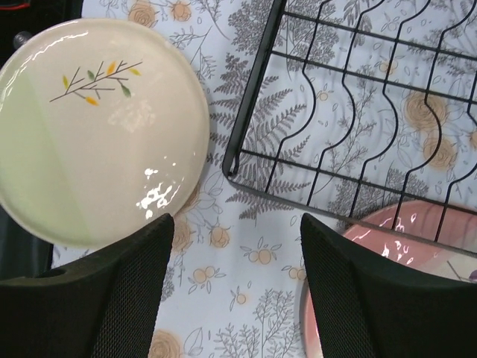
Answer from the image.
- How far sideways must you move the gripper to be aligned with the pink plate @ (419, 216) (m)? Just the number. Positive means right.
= 0.155
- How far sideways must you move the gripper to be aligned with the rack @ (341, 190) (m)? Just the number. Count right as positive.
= 0.094
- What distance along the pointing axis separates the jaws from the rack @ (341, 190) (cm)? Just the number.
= 8.3
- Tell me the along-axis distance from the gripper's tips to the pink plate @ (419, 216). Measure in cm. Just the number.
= 5.5
